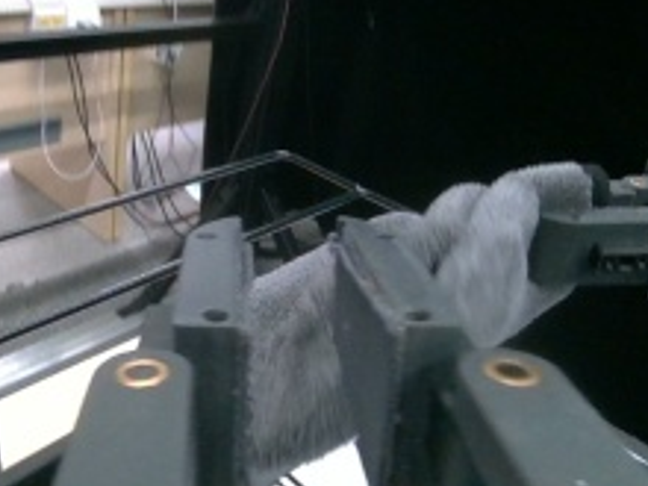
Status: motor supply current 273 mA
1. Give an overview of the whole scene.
In the foreground, the dark jaws of a gripper are on either side of a soft grey cloth, and a second dark gripper holds the cloth at the right. Thin metal rods form a frame behind the jaws. The background is mostly black on the right, with loose cables and a light wooden surface on the left.
2. Would you say the towel @ (487,237) lies more than 0.08 metres from where the camera is? (yes/no)
yes
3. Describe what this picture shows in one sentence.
A gripper's two dark jaws are around part of a fuzzy grey cloth, which is also held by another dark gripper on the right.
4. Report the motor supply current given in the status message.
273 mA
5. Quick check: how far is the surface at (237,22) from the surface at (189,36)?
0.13 metres
6. how far between the towel @ (487,237) and the surface at (525,78)
1.19 metres
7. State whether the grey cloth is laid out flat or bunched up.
Bunched up and hanging
